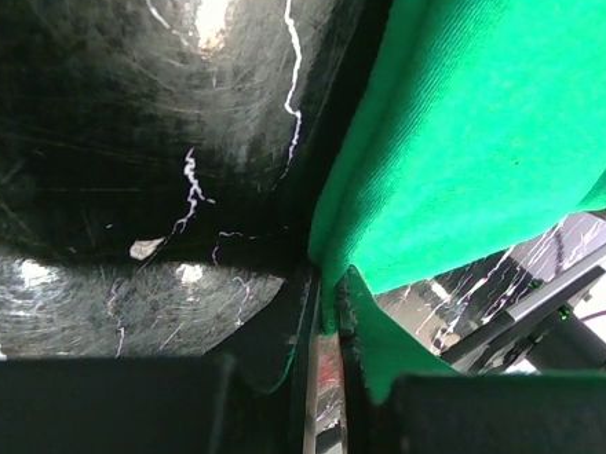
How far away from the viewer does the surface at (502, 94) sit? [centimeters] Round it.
14 centimeters

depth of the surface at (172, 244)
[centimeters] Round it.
11 centimeters

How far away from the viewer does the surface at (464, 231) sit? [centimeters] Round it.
18 centimeters

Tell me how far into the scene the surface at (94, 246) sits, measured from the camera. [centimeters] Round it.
10 centimeters

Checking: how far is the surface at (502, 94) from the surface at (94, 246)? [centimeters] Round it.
10 centimeters

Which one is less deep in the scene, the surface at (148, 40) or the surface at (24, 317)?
the surface at (148, 40)

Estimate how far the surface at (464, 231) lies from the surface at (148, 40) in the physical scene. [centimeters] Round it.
13 centimeters

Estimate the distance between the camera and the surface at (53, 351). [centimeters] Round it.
11 centimeters

